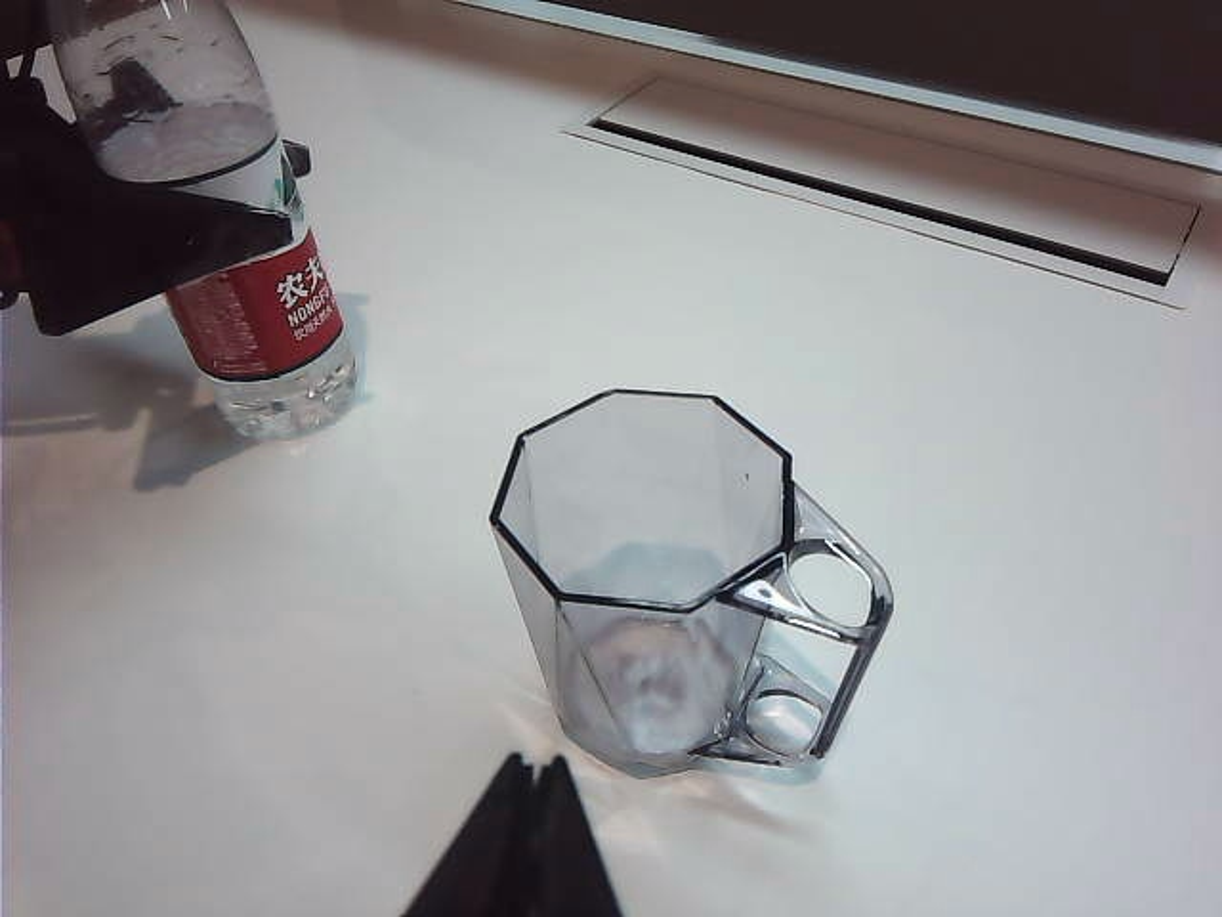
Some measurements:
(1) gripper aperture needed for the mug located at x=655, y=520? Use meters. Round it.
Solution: ~0.09 meters.
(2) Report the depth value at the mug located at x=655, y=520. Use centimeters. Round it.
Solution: ~28 centimeters.
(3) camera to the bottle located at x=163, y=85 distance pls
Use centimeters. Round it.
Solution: ~29 centimeters.
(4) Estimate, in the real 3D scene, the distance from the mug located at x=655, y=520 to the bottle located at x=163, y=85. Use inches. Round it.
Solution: ~9 inches.
